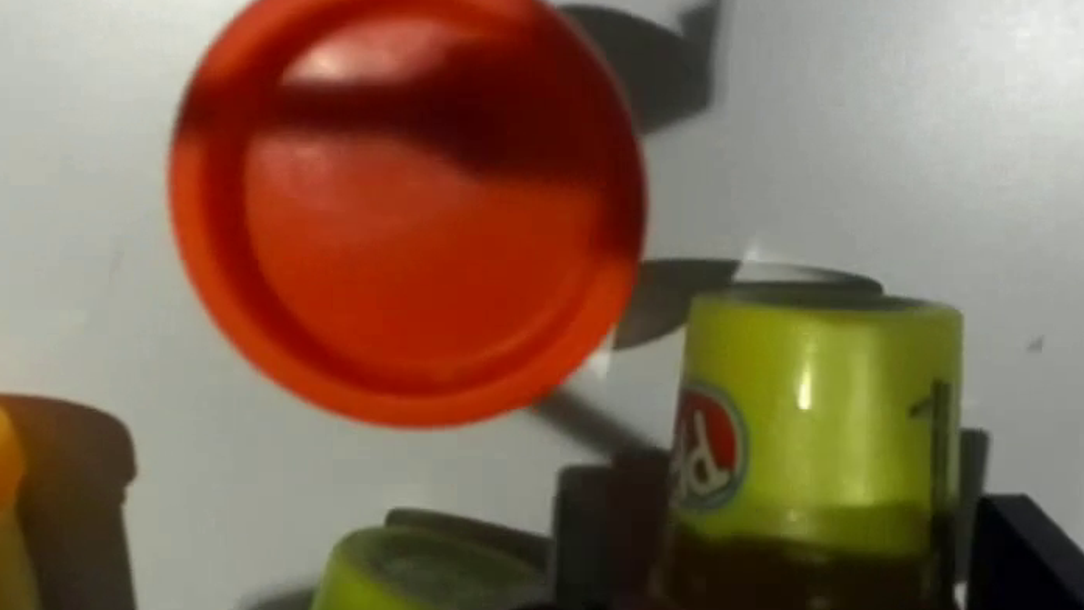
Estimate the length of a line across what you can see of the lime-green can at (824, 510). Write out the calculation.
Actual size ≈ 4.2 cm
Opposite edges: (667, 510), (969, 510)
Apparent size = 969 - 667 = 302 px
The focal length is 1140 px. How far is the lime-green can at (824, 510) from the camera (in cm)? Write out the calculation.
Depth = focal length * actual size / apparent size = 1140 * 4.2 / 302 = 15.9 cm
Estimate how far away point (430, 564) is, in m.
0.173
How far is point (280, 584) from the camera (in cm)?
19.7
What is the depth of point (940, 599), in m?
0.154
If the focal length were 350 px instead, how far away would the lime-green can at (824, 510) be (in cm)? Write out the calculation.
Depth = focal length * actual size / apparent size = 350 * 4.2 / 302 = 4.9 cm
